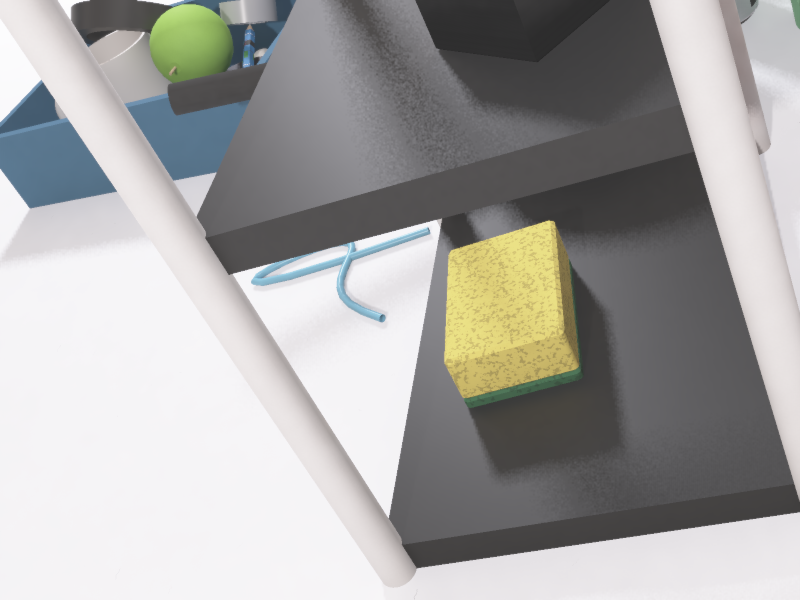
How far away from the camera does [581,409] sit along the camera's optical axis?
1.687ft

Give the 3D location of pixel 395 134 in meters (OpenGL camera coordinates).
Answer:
(-0.002, 0.059, -0.396)

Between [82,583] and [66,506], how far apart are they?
0.231 ft

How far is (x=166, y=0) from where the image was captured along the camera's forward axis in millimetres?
1347

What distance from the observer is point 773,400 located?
40.2cm

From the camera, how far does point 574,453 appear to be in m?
0.495

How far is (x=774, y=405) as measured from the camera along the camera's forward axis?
0.403 metres

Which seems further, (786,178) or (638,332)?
(786,178)

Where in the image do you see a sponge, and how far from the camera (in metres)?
[512,316], 0.532 metres

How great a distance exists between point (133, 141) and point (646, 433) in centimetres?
25.6

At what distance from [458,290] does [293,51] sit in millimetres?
149

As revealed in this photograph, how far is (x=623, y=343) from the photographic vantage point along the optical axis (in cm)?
53.6

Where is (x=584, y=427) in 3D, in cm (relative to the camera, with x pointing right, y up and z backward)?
(8.4, -5.8, -50.5)

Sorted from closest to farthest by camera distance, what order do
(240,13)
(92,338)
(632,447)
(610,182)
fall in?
(632,447)
(610,182)
(92,338)
(240,13)

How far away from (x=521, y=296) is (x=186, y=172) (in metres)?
0.465

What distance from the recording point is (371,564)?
1.627 ft

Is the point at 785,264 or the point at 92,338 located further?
the point at 92,338

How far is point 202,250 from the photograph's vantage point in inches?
15.49
